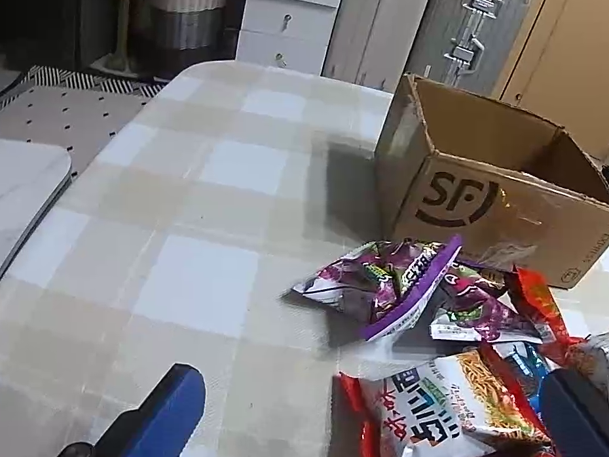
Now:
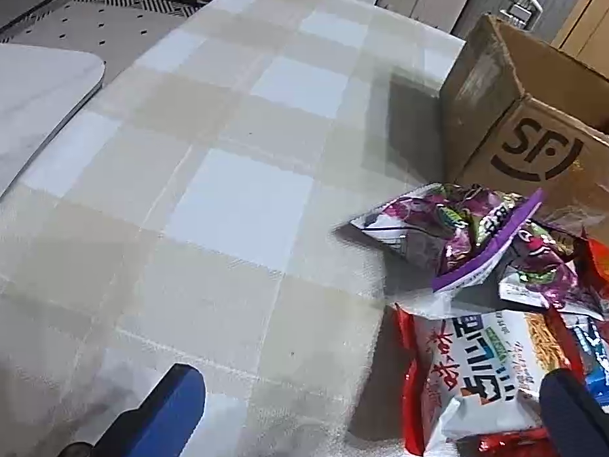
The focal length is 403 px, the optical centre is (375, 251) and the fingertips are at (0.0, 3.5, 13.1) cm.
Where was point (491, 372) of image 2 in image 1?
[434, 416]
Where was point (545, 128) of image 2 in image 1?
[458, 177]
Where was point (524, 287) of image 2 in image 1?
[456, 325]
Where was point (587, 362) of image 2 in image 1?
[527, 385]
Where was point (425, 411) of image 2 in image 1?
out of view
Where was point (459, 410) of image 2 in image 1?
[413, 455]
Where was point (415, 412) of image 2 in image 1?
out of view
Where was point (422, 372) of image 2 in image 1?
[375, 430]
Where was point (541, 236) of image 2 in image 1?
[469, 276]
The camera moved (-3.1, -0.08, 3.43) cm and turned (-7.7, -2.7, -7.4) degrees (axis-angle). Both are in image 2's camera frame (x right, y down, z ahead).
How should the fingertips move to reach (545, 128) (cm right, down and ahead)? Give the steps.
Same point in image 1: (458, 177)
Lens distortion: too large to triangulate
Depth by eye ≈ 25.6 cm
Right of the camera ≈ 12.0 cm
Down from the camera ≈ -8.7 cm
From the fingertips = (right, down, depth) − fingertips = (12.0, -8.7, 25.6) − (0.0, 3.5, 13.1) = (12.0, -12.2, 12.5) cm
Would closing now pinch that exact spot? no
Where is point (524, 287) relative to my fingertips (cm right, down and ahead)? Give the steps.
Same point in image 1: (456, 325)
Lens distortion: too large to triangulate
Depth by eye ≈ 24.7 cm
Right of the camera ≈ 9.7 cm
Down from the camera ≈ 2.3 cm
From the fingertips = (right, down, depth) − fingertips = (9.7, 2.3, 24.7) − (0.0, 3.5, 13.1) = (9.7, -1.2, 11.6) cm
Would closing now pinch that exact spot? no
